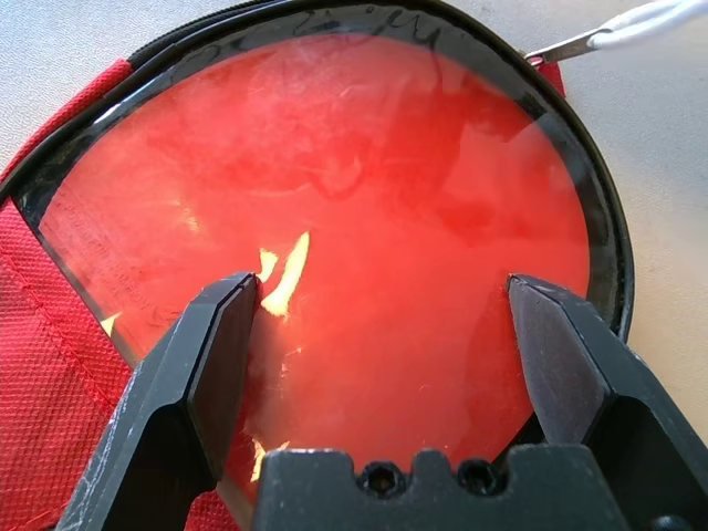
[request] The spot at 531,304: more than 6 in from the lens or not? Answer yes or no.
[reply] No
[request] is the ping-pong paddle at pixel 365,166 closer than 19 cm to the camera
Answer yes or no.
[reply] Yes
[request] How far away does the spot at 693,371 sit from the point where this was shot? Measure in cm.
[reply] It's roughly 12.3 cm from the lens.
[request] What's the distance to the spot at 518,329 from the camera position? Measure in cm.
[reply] Roughly 11.3 cm.
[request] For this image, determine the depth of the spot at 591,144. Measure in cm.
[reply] Roughly 13.5 cm from the viewpoint.
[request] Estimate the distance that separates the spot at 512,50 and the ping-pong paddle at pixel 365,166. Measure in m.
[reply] Estimated: 0.066 m.
